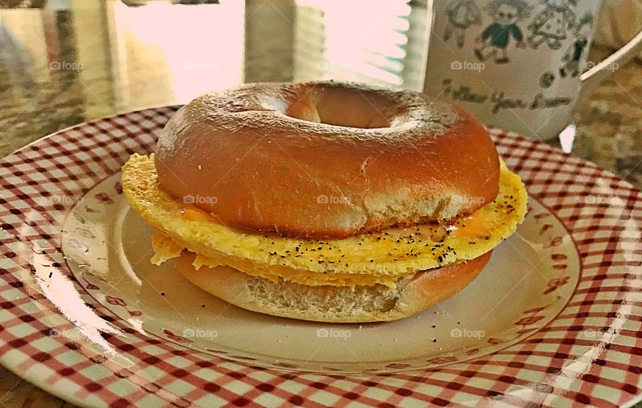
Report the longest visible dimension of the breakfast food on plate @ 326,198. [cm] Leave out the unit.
11.9
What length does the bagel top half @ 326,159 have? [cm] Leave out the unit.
10.2
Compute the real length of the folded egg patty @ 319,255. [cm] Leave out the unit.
11.1
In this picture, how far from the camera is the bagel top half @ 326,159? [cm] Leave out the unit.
27.1
